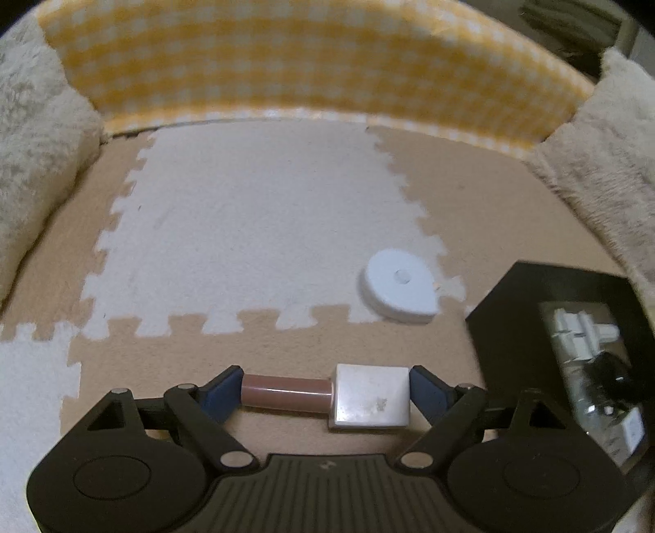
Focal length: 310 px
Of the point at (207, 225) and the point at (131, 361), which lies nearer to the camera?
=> the point at (131, 361)
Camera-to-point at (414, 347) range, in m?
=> 0.194 metres
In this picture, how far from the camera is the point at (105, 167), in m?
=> 0.255 metres
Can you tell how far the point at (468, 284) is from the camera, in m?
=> 0.234 metres
